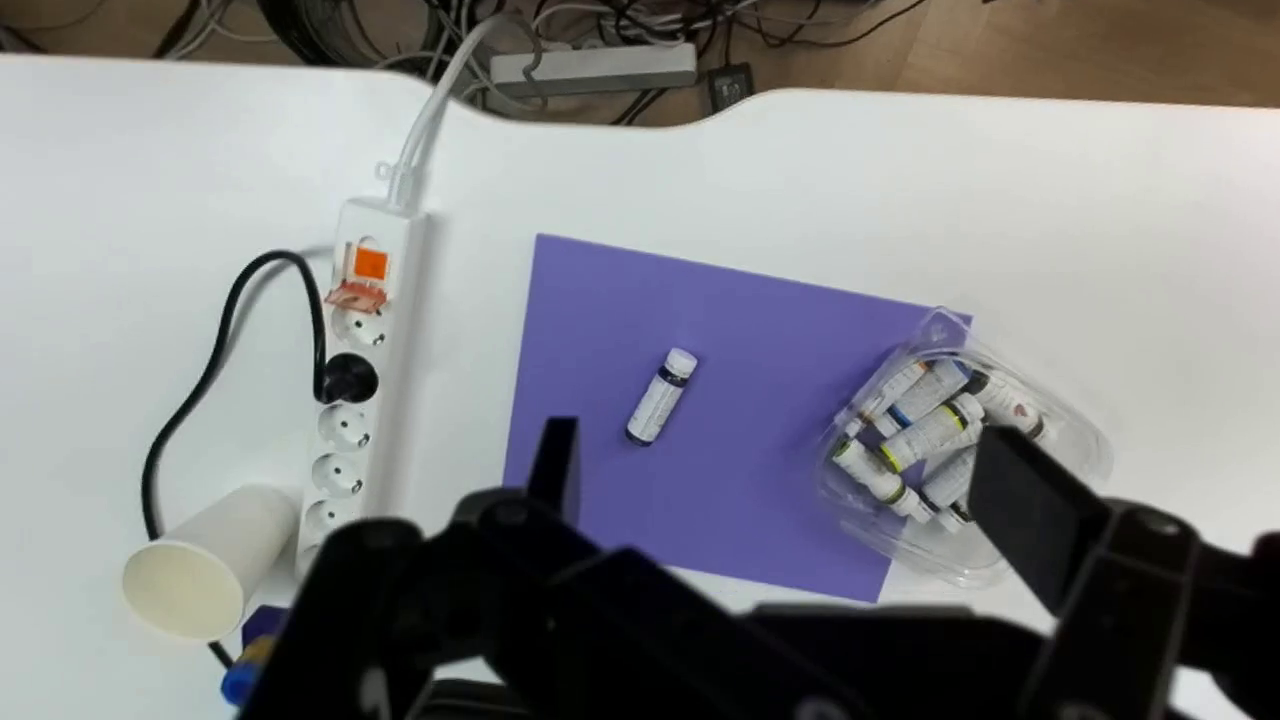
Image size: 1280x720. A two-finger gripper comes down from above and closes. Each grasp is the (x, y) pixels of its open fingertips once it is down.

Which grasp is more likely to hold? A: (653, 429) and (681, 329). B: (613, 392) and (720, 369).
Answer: B

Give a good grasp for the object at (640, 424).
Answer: [[635, 379], [686, 405]]

